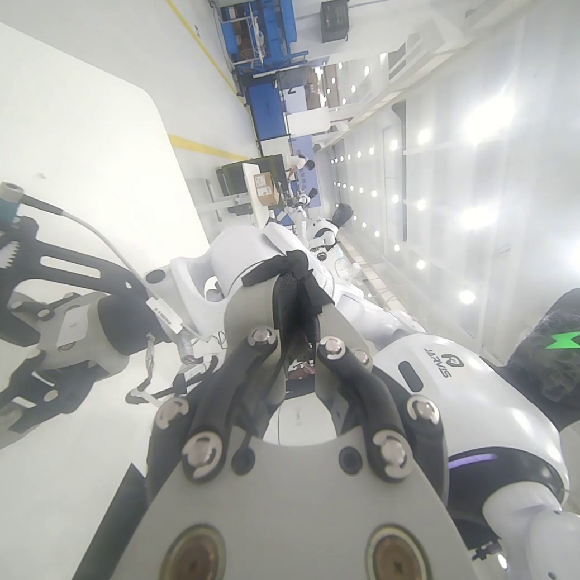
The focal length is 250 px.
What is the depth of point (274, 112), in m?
5.613
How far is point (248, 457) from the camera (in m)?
0.061
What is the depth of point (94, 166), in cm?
43.7
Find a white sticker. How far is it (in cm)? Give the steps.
Position in the image: (75, 324)
Endpoints: (69, 343), (81, 305)
Span in pixels = sqrt((81 - 69)**2 + (343 - 305)**2) = 40 px
Real span ~ 3.4 cm
Depth = focal length * real span / span in pixels = 250 * 3.4 / 40 = 21.2 cm
